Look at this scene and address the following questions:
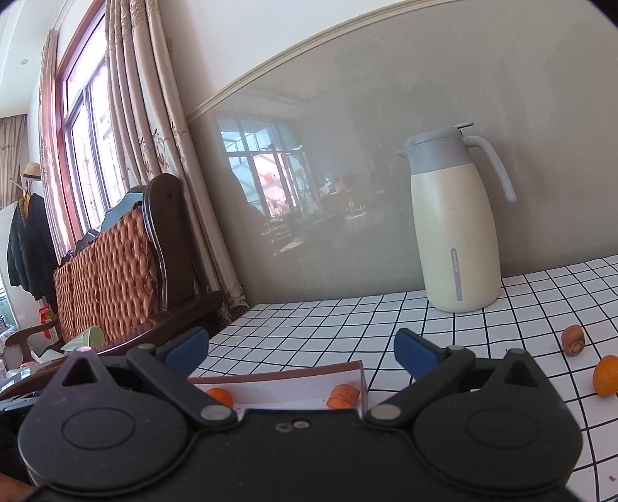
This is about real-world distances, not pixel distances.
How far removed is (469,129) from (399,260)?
0.963 ft

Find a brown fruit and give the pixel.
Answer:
(574, 339)

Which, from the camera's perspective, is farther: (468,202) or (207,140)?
(207,140)

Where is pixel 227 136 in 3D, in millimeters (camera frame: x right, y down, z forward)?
(-188, -318, 664)

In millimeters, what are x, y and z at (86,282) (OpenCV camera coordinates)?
(-919, 85, 977)

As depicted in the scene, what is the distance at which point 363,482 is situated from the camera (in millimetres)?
38

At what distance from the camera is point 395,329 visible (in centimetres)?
41.8

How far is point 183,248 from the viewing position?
2.293 feet

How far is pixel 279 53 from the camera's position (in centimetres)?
52.9

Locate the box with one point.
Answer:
[359, 372]

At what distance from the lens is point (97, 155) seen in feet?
4.043

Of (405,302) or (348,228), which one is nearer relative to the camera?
(405,302)

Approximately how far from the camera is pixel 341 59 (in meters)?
0.477

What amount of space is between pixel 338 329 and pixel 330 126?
0.395 metres

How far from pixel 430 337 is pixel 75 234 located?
210.0 cm

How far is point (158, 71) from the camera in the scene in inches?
24.79

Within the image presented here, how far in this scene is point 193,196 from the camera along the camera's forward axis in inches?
27.82

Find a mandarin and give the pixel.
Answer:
[606, 375]

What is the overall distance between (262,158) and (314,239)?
0.744 feet

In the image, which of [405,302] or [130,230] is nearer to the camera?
[405,302]
